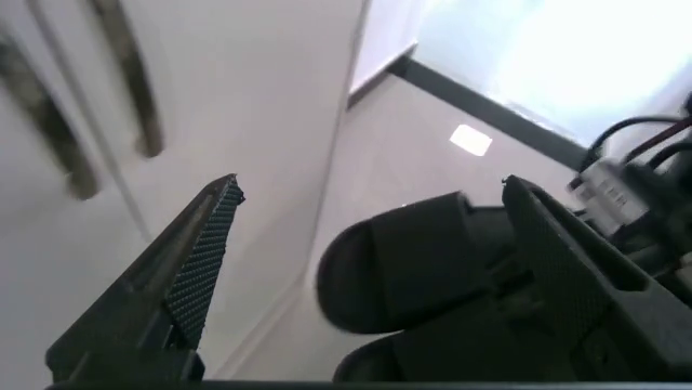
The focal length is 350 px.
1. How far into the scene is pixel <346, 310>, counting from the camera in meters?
Pixel <346, 310> lies at roughly 0.278 m from the camera.
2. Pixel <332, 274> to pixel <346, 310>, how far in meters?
Measured point to point, pixel <332, 274> and pixel <346, 310> are 0.030 m apart.
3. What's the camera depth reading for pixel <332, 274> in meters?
The camera depth at pixel <332, 274> is 0.284 m.
